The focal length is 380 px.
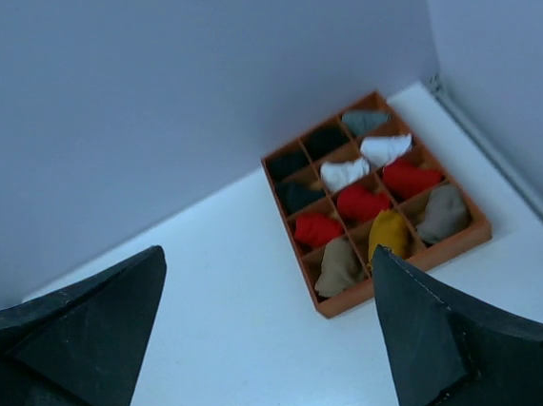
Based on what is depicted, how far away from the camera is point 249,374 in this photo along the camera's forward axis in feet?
1.880

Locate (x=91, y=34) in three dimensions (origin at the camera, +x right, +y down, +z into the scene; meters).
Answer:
(-0.259, -0.243, 0.545)

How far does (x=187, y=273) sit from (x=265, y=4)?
0.503 metres

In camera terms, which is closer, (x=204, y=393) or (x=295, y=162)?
(x=204, y=393)

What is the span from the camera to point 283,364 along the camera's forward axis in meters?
0.556

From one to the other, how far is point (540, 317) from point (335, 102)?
0.484 metres

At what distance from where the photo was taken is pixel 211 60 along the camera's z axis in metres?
0.612

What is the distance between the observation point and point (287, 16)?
1.924 ft

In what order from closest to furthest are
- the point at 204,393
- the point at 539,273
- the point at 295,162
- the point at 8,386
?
the point at 8,386, the point at 539,273, the point at 204,393, the point at 295,162

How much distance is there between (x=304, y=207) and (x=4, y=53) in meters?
0.498

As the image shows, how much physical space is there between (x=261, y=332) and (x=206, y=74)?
0.434 meters

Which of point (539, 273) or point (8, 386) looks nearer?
point (8, 386)

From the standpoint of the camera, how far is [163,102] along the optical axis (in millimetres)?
647

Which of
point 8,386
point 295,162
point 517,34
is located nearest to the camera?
point 8,386

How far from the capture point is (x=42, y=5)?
19.95 inches

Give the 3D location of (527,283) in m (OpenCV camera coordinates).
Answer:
(0.324, 0.102, 0.460)

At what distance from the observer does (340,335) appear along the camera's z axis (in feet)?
1.766

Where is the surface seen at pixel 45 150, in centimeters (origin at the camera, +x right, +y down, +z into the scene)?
(-40.0, -9.3, 66.8)

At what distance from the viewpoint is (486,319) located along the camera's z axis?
78mm

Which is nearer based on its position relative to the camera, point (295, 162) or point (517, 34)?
point (517, 34)

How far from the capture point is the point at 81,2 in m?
0.513

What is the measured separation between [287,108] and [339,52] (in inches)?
5.36

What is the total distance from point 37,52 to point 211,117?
0.275 metres
